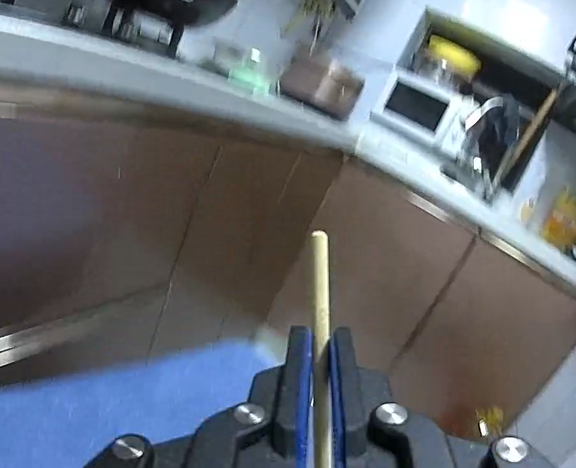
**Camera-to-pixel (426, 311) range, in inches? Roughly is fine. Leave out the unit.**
42

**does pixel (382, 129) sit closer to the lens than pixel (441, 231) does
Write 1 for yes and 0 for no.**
0

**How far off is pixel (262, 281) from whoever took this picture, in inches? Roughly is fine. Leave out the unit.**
44

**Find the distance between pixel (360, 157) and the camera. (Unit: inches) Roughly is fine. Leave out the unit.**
44

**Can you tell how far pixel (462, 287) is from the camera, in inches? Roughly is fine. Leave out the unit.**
40

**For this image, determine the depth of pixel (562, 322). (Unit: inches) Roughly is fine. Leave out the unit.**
35

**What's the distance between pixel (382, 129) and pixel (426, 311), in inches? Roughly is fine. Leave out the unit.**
34

